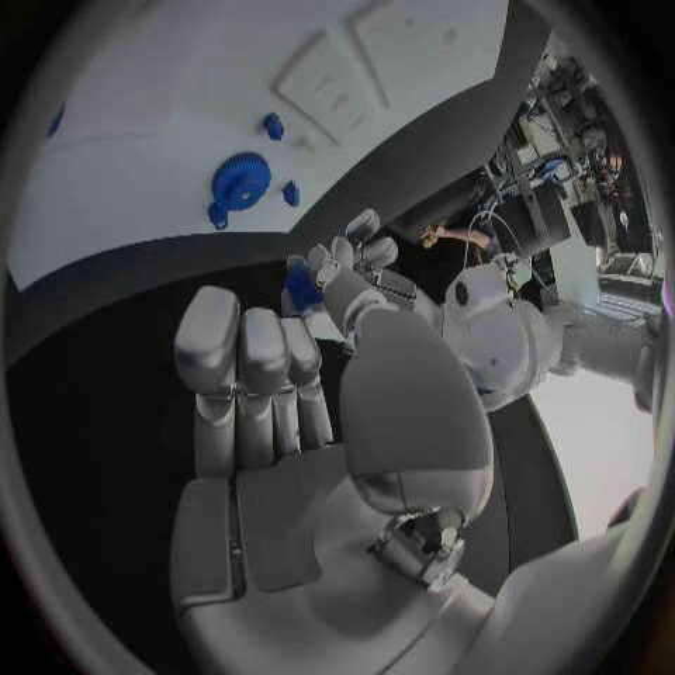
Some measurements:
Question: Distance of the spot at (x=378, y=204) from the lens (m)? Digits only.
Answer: 0.435

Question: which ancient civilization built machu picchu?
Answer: the inca built machu picchu in the 15th century.

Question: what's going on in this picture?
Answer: a fisheye view shows grey robot hands near a white surface with some blue parts on it, with a cluttered workspace off to the right.

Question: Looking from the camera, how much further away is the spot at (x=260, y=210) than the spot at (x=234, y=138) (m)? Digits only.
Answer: 0.114

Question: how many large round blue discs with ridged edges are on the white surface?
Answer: just one

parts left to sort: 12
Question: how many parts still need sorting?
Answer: 12 parts

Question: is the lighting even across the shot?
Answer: no, it's quite dark in places with a very bright patch on the right.

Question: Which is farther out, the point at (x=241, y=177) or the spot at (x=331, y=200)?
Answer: spot at (x=331, y=200)

